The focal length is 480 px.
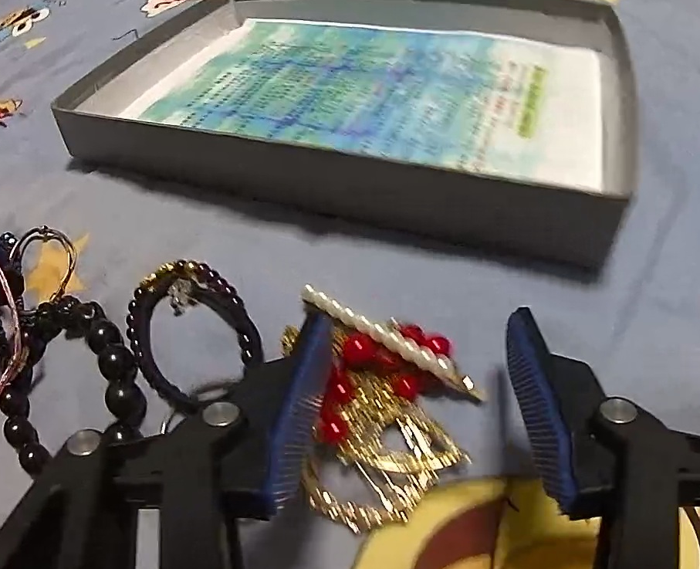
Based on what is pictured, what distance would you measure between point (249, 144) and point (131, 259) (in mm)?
76

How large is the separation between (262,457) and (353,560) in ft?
0.22

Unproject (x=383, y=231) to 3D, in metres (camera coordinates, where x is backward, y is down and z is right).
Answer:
(-0.179, -0.020, 0.013)

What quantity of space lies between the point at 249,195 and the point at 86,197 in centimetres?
10.4

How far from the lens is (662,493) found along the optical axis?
0.180 ft

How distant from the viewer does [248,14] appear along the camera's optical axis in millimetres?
331

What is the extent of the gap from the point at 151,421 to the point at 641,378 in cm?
16.2

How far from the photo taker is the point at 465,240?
166mm

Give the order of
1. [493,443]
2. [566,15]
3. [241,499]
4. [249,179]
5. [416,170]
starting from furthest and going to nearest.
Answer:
[566,15]
[249,179]
[416,170]
[493,443]
[241,499]

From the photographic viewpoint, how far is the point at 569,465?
6.8 cm

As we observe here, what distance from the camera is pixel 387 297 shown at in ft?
0.53

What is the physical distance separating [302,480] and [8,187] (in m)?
0.26

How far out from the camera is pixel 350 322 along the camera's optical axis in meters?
0.15

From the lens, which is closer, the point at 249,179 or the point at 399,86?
the point at 249,179

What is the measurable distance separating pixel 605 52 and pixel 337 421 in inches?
9.85

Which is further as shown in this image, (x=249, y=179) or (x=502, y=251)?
(x=249, y=179)

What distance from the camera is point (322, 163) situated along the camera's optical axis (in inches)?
6.44

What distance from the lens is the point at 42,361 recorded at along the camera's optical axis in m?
0.18

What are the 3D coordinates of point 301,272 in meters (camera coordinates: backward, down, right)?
(-0.175, -0.004, -0.018)

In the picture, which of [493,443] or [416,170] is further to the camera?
[416,170]

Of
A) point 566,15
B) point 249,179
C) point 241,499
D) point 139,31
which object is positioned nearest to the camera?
point 241,499

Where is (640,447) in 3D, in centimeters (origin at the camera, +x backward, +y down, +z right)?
(-6.5, 2.9, 4.6)

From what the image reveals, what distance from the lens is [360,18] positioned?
300 millimetres
